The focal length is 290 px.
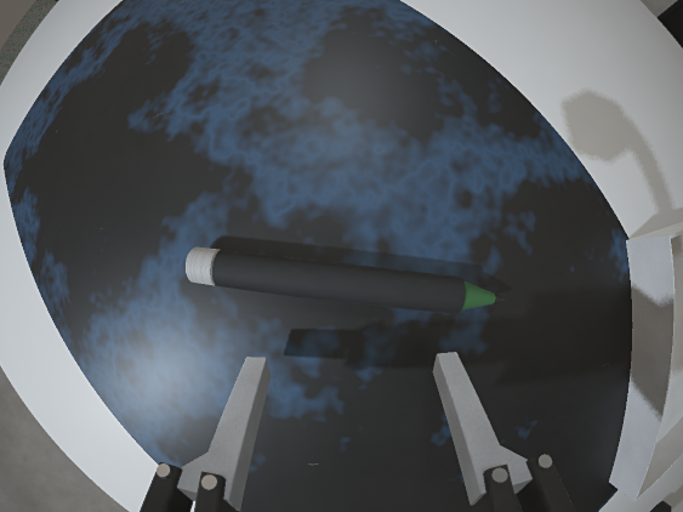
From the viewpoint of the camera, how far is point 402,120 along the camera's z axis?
0.125m

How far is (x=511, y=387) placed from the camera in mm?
118

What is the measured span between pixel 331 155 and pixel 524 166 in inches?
3.80

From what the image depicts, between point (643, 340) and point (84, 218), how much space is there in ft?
1.153

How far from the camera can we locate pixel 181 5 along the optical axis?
5.25 inches

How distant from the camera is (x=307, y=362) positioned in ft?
0.395

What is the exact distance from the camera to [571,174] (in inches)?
4.81

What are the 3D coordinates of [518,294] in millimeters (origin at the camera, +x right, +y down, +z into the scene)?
(84, 17, 120)

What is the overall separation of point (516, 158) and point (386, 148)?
67 mm

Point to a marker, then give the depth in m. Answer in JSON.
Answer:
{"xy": [335, 282], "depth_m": 0.106}

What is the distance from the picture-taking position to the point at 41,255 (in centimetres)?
12.7

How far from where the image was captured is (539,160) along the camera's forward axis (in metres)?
0.123

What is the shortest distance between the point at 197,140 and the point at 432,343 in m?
0.149

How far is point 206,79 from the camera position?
0.128 m

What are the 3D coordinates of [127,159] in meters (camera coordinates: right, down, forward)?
(-0.120, -0.055, 0.127)
